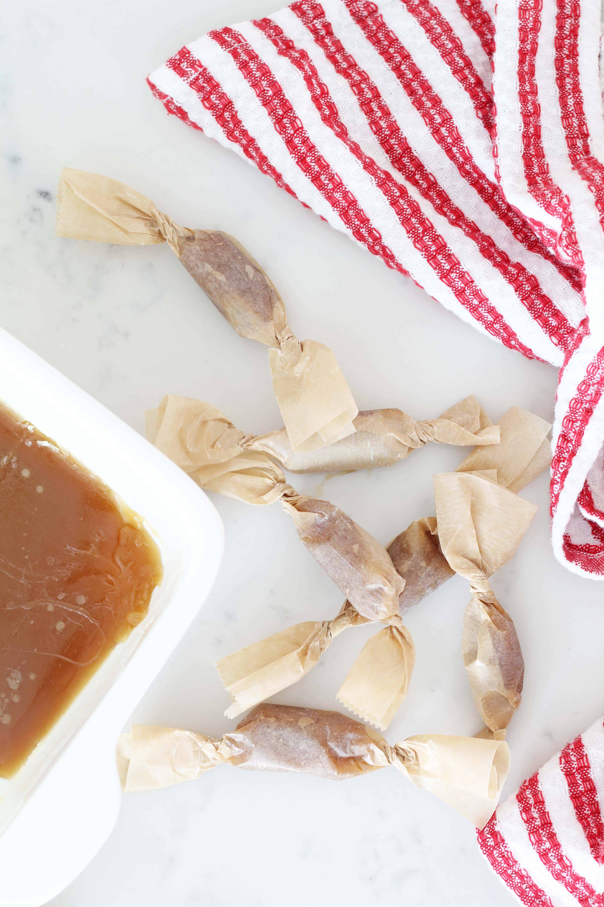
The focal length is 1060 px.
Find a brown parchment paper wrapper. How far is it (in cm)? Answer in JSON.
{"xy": [319, 755], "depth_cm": 30.8}
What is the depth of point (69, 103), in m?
0.33
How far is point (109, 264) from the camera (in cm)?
32.6
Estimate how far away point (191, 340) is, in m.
0.33
